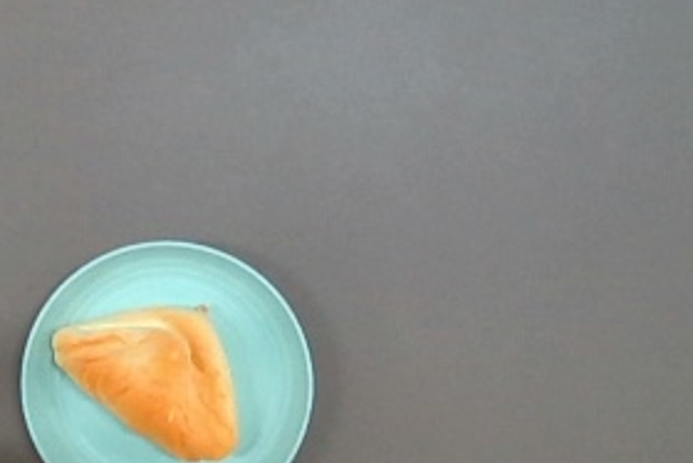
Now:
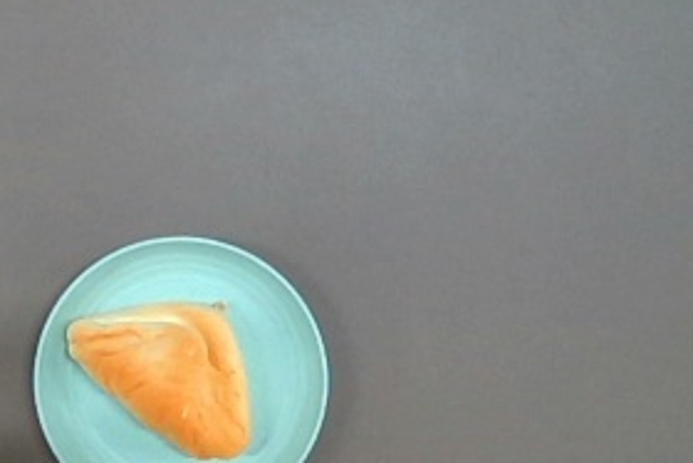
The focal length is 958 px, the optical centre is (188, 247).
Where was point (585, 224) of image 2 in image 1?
[563, 213]
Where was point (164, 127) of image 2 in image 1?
[141, 134]
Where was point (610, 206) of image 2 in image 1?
[587, 195]
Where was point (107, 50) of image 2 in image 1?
[81, 60]
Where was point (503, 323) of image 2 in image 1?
[486, 315]
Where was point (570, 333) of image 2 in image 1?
[553, 322]
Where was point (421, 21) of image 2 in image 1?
[392, 18]
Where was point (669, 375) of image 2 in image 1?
[654, 360]
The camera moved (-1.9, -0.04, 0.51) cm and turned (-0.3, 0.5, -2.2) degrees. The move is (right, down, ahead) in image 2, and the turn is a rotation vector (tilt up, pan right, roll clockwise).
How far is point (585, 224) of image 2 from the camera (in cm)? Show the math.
Same point in image 1: (563, 213)
Lens distortion: small
Without the rotation = (563, 213) rotated by (0.3, -0.5, 2.2) degrees = (555, 222)
Parallax in x = 555 − 585 = -30 px
Pixels from centre = 555 − 188 = 367 px
Depth = (focal length × move right − pixels from centre × move ahead) ÷ parallax = (958 × (-1.9) − 367 × 0.51) ÷ (-30) = (-1820.2 − 187.17) ÷ (-30) = -2007.37 ÷ (-30) = 66.9 cm
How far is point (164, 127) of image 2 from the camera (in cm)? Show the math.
Same point in image 1: (141, 134)
Lens distortion: small
Without the rotation = (141, 134) rotated by (0.3, -0.5, 2.2) degrees = (137, 127)
Parallax in x = 137 − 164 = -27 px
Pixels from centre = 137 − 188 = -51 px
Depth = (focal length × move right − pixels from centre × move ahead) ÷ parallax = (958 × (-1.9) − (-51) × 0.51) ÷ (-27) = (-1820.2 − (-26.01)) ÷ (-27) = -1794.19 ÷ (-27) = 66.5 cm
